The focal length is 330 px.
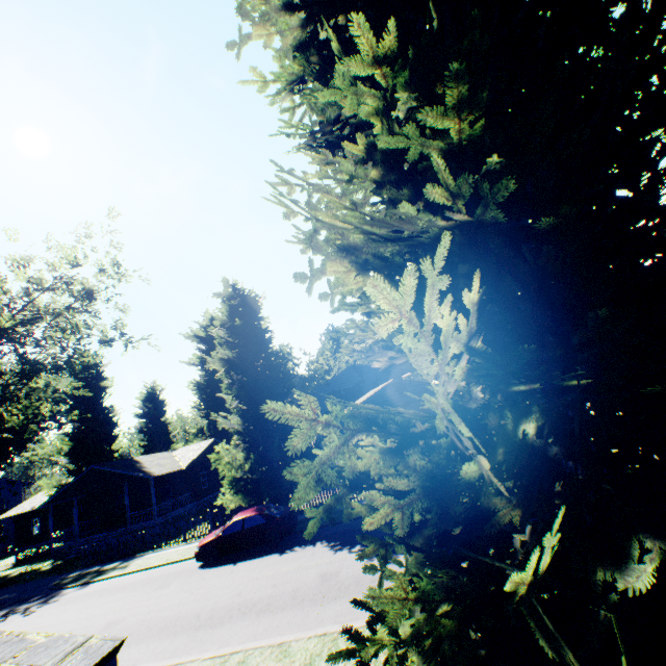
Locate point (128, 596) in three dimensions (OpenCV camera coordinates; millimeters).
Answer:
(-8616, 11115, 14031)

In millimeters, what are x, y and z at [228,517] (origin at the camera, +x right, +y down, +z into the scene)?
(-7179, 12680, 22859)

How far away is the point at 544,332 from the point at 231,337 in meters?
19.9

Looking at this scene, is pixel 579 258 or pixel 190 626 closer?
pixel 579 258

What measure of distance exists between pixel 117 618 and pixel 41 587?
1294 centimetres

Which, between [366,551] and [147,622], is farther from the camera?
[147,622]

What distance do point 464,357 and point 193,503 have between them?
36418 mm

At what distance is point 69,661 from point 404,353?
4241 mm

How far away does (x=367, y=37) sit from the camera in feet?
10.0

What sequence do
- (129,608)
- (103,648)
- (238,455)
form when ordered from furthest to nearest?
1. (238,455)
2. (129,608)
3. (103,648)

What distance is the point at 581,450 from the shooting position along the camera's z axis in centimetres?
279

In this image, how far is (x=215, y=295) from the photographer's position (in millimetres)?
23641

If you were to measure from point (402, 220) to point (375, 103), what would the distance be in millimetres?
1590

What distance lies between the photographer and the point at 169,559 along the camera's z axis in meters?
17.8

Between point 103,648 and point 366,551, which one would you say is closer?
point 103,648

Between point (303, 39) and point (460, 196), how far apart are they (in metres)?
4.10

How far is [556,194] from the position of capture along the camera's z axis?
10.4 feet

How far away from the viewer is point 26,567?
27.9 metres

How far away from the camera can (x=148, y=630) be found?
34.4 feet

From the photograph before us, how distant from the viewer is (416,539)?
4234 mm

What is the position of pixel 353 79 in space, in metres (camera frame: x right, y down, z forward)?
(0.25, -3.12, 4.09)

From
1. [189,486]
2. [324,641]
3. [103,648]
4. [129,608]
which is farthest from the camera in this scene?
[189,486]

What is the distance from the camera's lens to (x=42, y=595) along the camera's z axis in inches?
703
